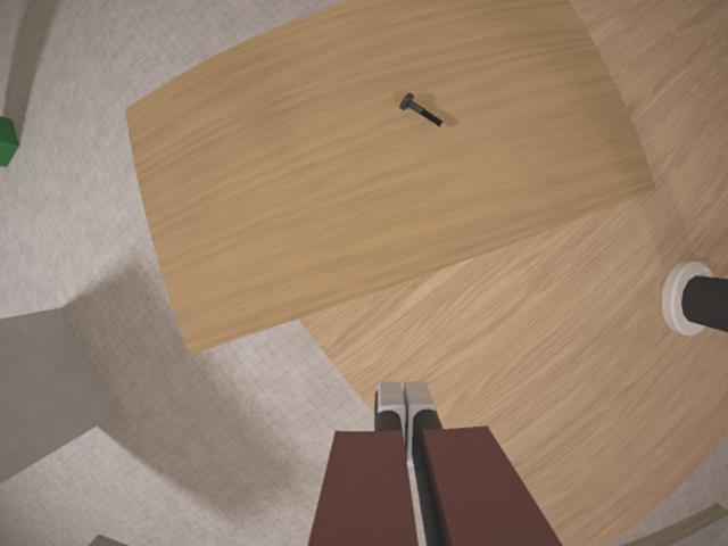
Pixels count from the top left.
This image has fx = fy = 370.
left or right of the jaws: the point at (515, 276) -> Right, judging by the image.
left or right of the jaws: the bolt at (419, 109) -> Right, judging by the image.
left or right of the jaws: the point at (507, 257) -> Right, judging by the image.
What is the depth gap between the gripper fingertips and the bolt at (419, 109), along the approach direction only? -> Close to 20.2 cm.
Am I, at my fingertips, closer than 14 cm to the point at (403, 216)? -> no
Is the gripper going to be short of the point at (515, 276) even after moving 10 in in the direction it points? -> no
